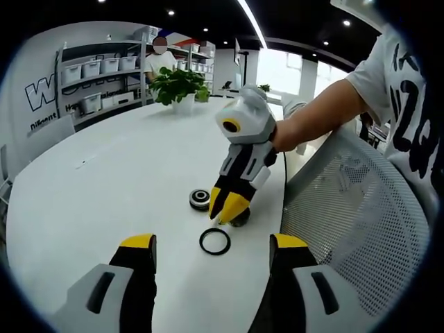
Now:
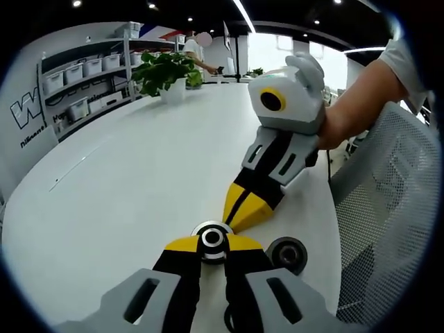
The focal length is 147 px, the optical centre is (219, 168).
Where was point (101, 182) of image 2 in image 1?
[128, 166]
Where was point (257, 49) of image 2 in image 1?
[266, 65]
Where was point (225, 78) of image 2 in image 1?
[231, 93]
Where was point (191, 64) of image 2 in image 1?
[201, 82]
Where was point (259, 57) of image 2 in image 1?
[267, 73]
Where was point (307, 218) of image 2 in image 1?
[259, 199]
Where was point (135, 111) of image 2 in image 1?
[148, 116]
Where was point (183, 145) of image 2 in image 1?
[188, 149]
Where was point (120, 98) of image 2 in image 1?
[131, 98]
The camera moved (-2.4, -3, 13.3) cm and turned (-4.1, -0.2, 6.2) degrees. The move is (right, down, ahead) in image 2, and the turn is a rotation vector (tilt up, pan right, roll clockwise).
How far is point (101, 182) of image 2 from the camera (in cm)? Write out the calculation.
Same point in image 1: (128, 166)
Lens distortion: too large to triangulate
Depth by eye ~ 21.1 cm
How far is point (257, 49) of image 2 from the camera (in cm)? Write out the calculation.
Same point in image 1: (266, 65)
Lens distortion: too large to triangulate
Depth by eye ~ 363.0 cm
